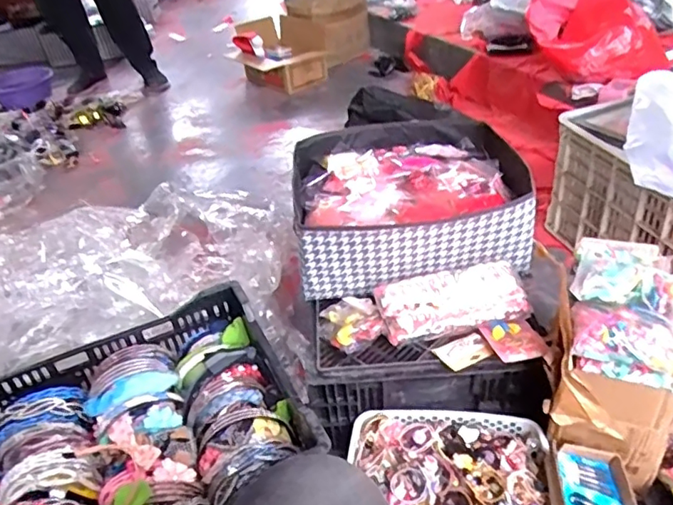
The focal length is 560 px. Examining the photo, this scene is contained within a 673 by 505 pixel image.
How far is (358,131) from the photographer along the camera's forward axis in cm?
114.8

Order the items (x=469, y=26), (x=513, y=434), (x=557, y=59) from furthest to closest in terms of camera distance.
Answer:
(x=469, y=26), (x=557, y=59), (x=513, y=434)

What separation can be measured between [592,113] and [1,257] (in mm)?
1334

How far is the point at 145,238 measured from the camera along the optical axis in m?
1.264

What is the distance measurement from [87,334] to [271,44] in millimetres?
1827

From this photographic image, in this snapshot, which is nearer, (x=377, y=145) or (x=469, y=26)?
(x=377, y=145)

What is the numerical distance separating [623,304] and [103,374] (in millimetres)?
804

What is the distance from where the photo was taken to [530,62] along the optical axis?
1883 mm

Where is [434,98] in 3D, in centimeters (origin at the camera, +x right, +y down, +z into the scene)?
(37.3, -58.4, 211.3)

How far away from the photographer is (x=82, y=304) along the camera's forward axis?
1.103 m

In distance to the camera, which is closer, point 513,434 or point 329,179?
point 513,434

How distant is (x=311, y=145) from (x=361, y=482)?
79.9 centimetres

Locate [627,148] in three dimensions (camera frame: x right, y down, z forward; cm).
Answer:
(53.1, -18.9, 101.2)

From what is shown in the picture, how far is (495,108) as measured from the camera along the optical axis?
1.993 metres

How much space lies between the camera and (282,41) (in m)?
2.598

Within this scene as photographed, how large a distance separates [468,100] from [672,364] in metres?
1.519

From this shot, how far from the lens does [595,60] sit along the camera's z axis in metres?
1.594

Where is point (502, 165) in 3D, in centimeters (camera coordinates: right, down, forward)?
(30.7, -16.2, 103.0)

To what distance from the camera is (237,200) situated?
1586 mm

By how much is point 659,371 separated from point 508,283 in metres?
0.244

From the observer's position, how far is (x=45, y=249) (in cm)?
122.6

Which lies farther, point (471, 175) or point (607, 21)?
point (607, 21)

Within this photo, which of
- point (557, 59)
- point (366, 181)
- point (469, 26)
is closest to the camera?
point (366, 181)
